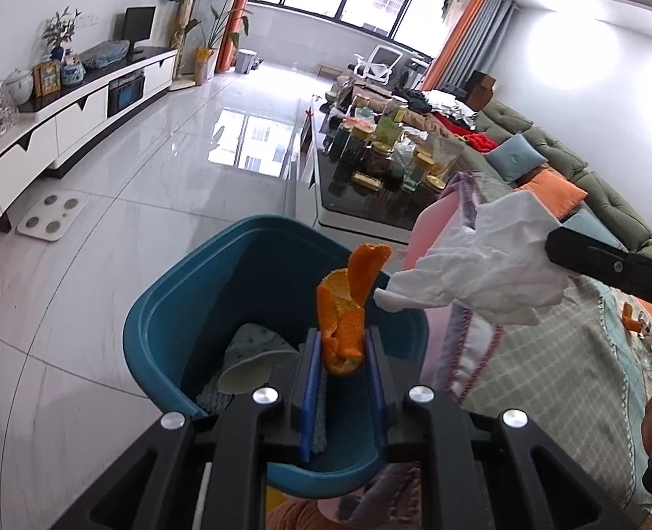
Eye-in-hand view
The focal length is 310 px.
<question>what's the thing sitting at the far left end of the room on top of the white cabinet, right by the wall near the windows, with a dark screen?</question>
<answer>It's a black monitor or small TV.</answer>
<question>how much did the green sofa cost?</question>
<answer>Can't tell from the photo</answer>
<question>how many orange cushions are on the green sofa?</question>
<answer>Just one</answer>
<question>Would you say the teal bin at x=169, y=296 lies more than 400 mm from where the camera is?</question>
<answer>no</answer>
